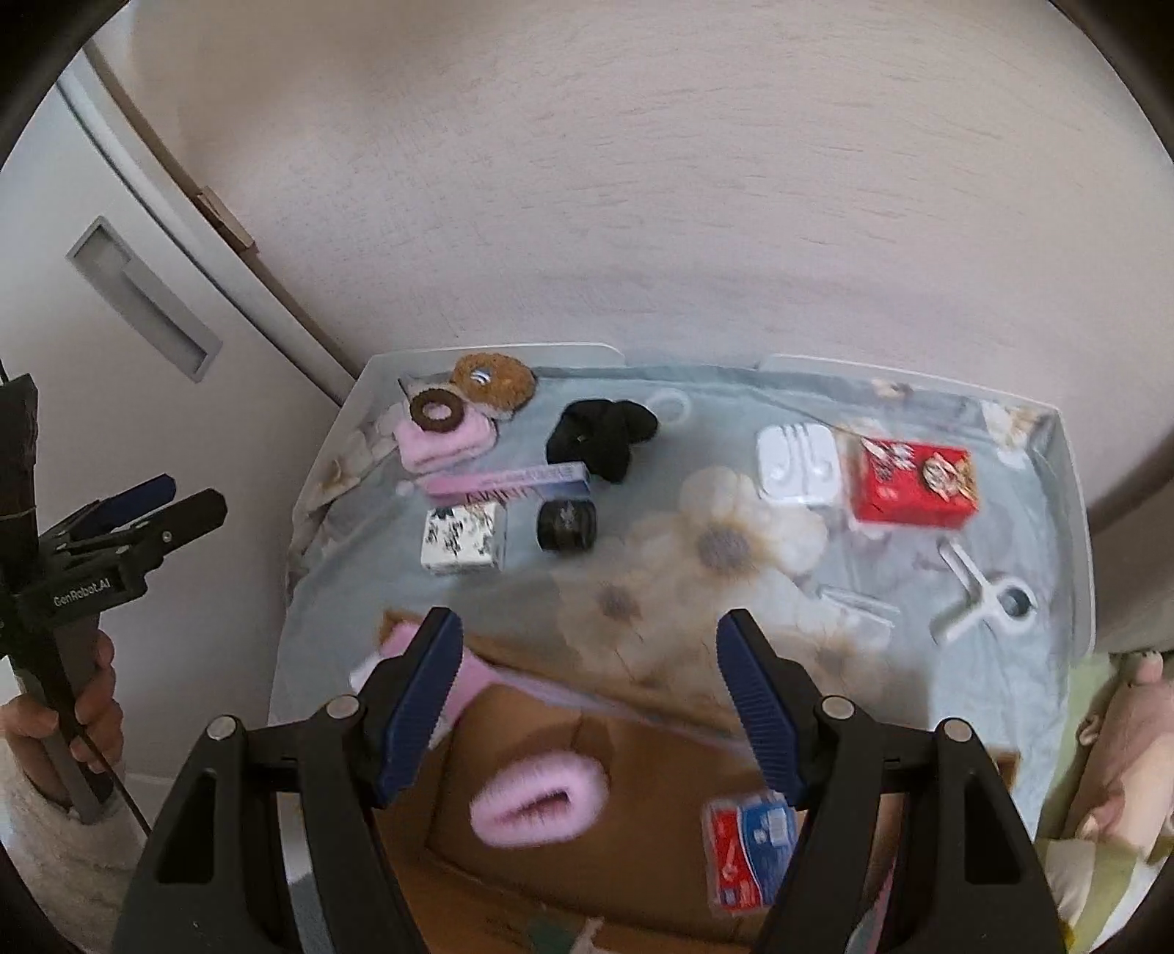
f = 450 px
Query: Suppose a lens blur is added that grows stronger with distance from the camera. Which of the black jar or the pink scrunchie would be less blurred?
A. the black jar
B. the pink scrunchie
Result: B. the pink scrunchie
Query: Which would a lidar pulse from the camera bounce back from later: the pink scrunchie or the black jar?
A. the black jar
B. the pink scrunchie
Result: A. the black jar
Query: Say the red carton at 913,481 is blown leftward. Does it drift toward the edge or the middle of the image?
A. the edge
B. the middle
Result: B. the middle
